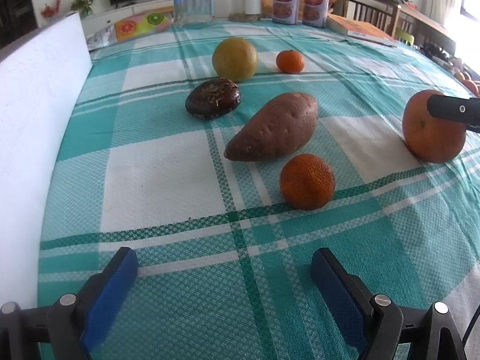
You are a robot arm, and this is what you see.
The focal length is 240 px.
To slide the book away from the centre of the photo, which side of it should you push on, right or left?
left
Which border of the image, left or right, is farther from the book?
left
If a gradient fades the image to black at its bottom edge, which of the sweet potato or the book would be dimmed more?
the sweet potato
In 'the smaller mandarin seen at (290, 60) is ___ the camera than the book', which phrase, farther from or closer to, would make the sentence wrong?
farther from
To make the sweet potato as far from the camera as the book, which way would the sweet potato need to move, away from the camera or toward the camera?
away from the camera
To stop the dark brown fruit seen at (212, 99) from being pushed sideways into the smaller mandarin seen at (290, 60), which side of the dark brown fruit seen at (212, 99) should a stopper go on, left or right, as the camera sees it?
right
